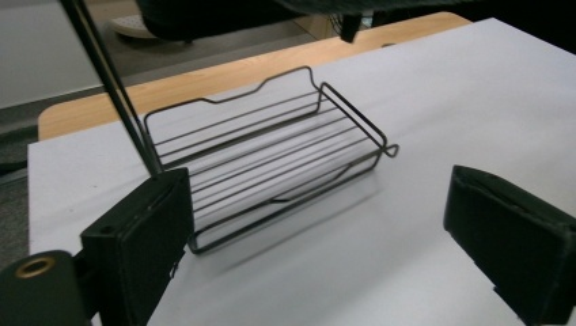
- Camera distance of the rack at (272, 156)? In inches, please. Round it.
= 13
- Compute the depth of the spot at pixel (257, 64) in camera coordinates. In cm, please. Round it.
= 47
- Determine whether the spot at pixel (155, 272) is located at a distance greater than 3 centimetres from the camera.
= Yes.
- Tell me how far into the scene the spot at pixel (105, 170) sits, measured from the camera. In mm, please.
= 298
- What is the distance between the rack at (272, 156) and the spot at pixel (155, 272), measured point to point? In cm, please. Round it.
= 25
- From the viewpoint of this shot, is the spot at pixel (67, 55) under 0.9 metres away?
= No.
